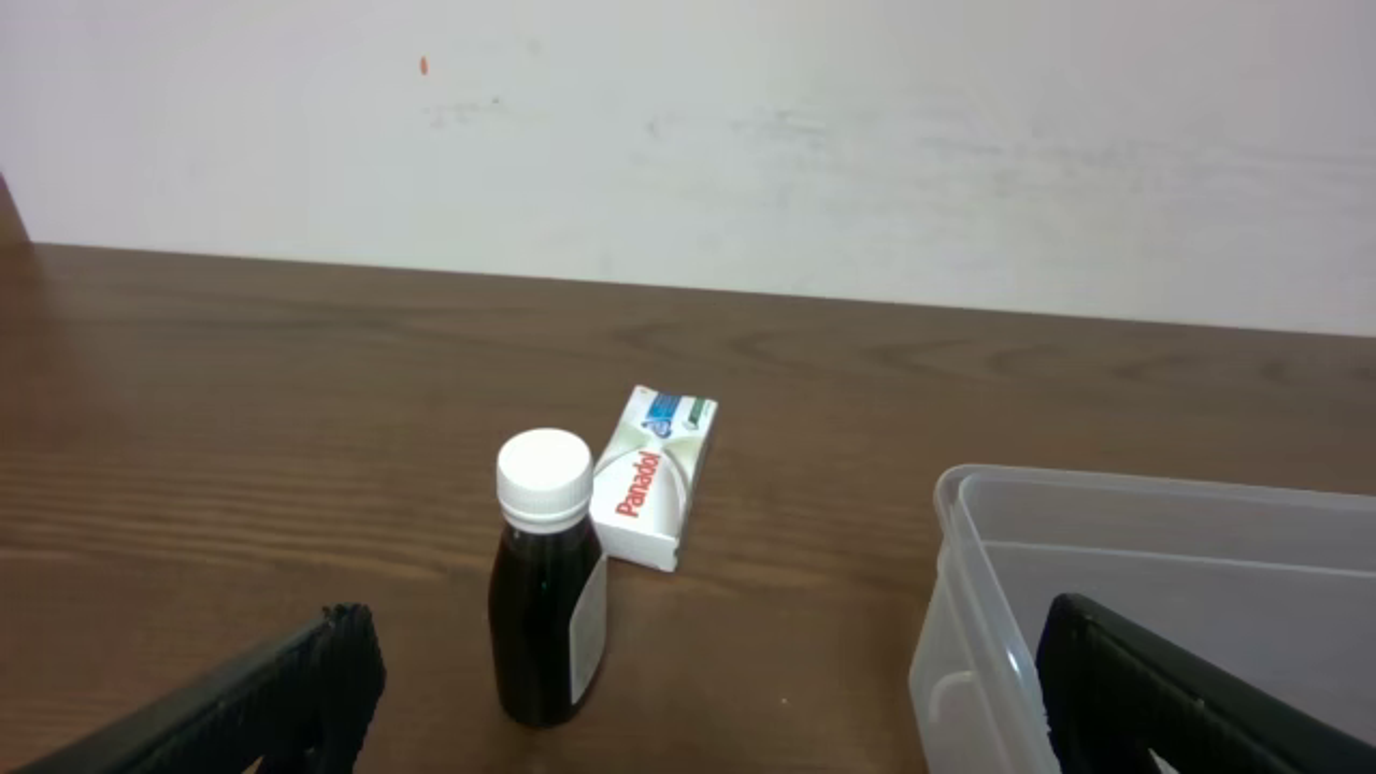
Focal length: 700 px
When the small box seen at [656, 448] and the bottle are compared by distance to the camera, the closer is the bottle.
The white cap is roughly 0.03 metres across.
